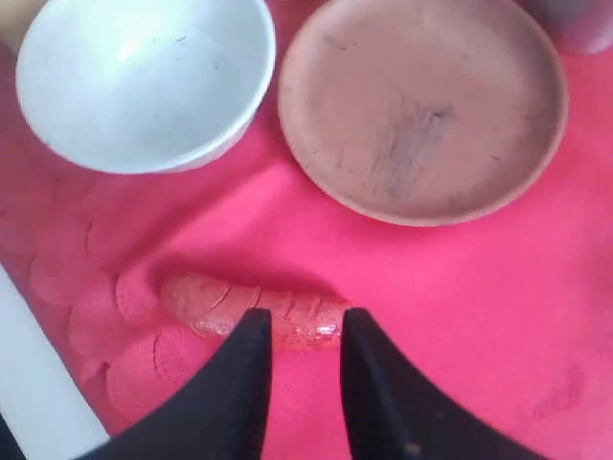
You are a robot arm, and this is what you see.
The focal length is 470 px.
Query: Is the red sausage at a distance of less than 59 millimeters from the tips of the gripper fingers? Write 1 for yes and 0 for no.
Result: 0
